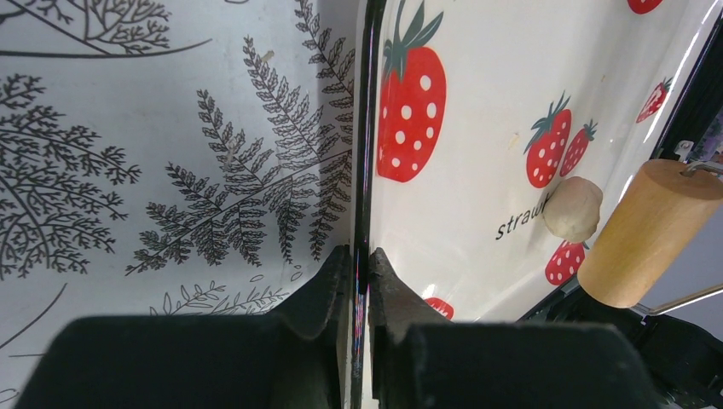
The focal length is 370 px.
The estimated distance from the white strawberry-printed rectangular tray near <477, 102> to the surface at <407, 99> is 4.4 centimetres.
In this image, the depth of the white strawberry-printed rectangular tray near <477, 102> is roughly 15.9 centimetres.
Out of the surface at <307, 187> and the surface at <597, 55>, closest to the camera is the surface at <307, 187>.
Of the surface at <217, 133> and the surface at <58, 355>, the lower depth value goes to the surface at <58, 355>.
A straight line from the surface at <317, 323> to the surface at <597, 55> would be 22.5 centimetres long.
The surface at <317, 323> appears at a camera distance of 7.4 centimetres.
